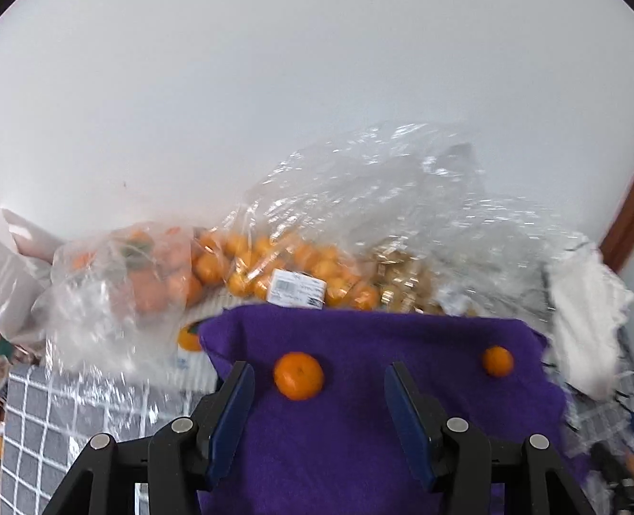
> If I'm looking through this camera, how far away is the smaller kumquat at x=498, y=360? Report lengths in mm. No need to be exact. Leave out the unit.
250
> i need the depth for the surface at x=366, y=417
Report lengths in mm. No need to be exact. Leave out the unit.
227
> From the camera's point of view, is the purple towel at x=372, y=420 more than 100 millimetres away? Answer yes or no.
Yes.
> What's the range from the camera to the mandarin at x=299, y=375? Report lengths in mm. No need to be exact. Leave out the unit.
226
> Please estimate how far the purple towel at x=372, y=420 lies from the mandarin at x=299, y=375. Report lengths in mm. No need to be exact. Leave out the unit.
77
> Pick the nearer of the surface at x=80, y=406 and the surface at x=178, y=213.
surface at x=80, y=406
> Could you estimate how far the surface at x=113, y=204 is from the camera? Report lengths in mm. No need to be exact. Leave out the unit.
339
